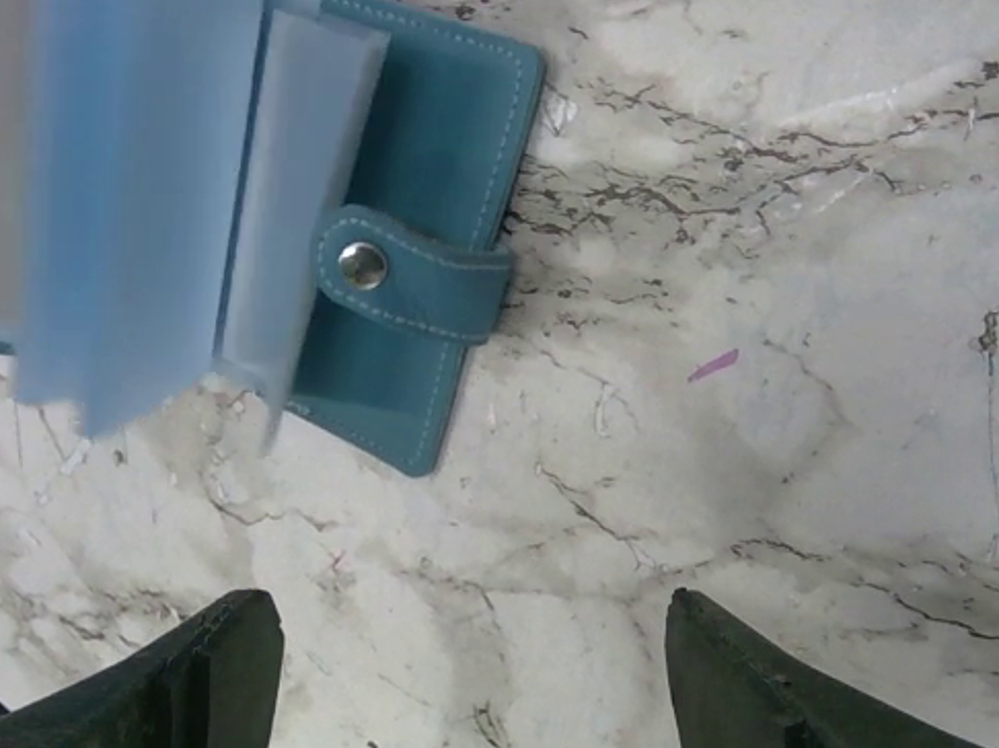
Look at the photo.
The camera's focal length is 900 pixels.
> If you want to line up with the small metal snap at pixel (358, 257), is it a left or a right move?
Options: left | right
left
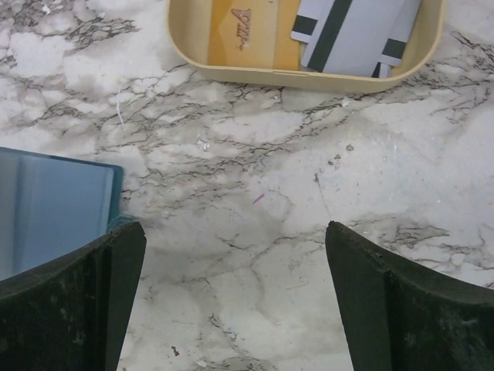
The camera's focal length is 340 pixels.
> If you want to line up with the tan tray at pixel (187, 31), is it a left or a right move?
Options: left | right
left
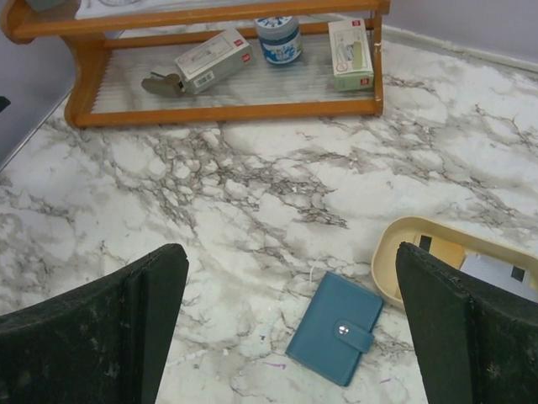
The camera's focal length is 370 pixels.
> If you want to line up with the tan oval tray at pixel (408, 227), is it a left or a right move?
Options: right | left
right
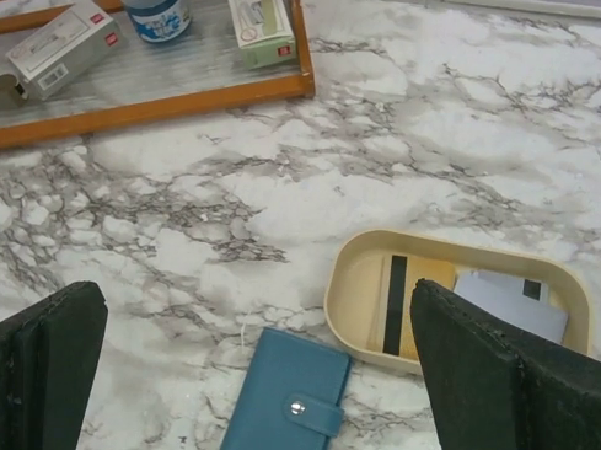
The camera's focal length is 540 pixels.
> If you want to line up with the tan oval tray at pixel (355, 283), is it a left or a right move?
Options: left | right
right
